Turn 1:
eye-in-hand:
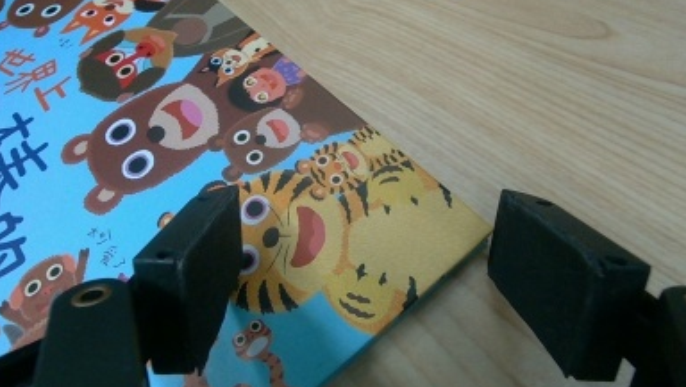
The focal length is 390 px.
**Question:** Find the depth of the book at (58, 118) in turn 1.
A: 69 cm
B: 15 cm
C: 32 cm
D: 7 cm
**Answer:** B: 15 cm

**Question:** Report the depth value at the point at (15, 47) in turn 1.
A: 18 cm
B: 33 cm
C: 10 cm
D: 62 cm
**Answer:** A: 18 cm

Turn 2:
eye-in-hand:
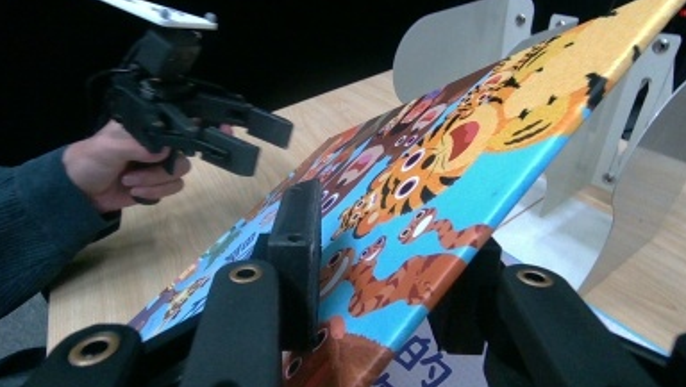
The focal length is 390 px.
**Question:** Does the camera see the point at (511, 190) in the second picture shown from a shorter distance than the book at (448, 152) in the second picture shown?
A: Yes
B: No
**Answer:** A: Yes

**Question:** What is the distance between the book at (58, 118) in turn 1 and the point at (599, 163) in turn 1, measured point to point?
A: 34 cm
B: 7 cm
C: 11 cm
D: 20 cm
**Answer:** D: 20 cm

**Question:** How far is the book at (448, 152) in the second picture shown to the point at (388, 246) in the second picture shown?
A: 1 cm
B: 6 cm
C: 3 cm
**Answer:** C: 3 cm

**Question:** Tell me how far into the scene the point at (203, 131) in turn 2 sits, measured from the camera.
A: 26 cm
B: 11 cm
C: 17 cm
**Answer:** A: 26 cm

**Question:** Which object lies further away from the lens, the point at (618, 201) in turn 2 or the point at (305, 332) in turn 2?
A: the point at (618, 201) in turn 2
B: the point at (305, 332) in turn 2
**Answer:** A: the point at (618, 201) in turn 2

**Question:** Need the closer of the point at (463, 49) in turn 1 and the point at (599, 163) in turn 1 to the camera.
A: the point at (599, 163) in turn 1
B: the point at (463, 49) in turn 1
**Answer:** A: the point at (599, 163) in turn 1

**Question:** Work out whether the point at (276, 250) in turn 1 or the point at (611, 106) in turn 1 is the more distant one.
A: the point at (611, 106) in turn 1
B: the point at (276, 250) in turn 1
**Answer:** A: the point at (611, 106) in turn 1

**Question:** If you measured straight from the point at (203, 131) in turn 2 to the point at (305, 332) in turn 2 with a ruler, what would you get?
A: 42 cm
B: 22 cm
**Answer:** B: 22 cm

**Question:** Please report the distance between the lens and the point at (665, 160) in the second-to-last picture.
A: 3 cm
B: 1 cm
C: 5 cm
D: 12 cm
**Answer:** D: 12 cm

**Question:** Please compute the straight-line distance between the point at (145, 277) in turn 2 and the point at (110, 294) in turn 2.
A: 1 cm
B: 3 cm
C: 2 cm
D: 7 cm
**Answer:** B: 3 cm

